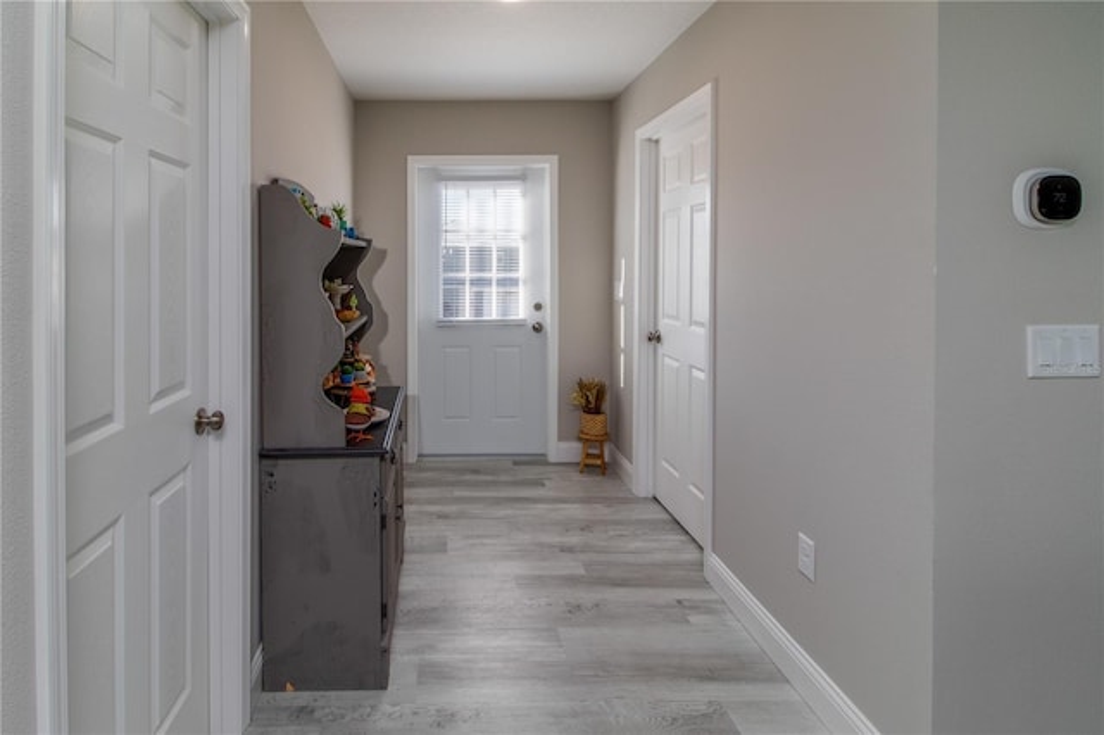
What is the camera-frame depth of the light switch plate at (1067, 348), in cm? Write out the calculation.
Edge pixels: (1026, 351), (1100, 351)
Actual size across the view ≈ 16.2 cm
Apparent size = 1100 − 1026 = 74 px
Focal length ≈ 880 px
Distance = focal length × actual size ÷ apparent size = 880 × 16.2 ÷ 74 = 192.6 cm
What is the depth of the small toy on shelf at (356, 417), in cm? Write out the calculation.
Edge pixels: (361, 383), (356, 443)
Actual size across the view ≈ 19.7 cm
Apparent size = √((361 − 356)² + (443 − 383)²) = 60 px
Distance = focal length × actual size ÷ apparent size = 880 × 19.7 ÷ 60 = 288.9 cm
